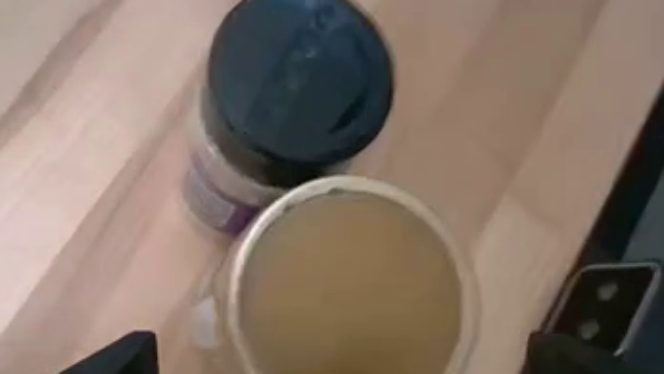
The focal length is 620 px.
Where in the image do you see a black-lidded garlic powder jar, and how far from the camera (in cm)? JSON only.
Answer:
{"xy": [294, 87], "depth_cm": 14.4}

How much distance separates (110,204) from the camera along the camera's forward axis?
23.1 cm

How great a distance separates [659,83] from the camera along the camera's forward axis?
0.33 meters

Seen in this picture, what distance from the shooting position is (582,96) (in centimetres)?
31.0

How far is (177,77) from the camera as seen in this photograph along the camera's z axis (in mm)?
252

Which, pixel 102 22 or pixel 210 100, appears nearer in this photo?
pixel 210 100

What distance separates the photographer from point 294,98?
14.3cm

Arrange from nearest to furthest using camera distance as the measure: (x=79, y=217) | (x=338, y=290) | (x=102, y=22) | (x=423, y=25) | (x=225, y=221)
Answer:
(x=338, y=290)
(x=225, y=221)
(x=79, y=217)
(x=102, y=22)
(x=423, y=25)

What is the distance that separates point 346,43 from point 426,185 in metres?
0.13

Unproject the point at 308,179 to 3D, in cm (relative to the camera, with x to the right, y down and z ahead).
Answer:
(-0.6, -0.2, 14.9)

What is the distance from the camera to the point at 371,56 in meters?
0.15

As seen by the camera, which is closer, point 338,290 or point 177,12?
point 338,290

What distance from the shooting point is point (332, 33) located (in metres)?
0.15

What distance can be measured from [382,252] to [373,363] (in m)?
0.03

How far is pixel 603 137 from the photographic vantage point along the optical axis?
30.8cm

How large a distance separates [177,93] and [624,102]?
21.2 cm

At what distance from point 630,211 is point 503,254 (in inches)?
2.82

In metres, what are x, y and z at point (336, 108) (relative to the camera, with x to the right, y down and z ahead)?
(0.001, -0.018, 0.146)
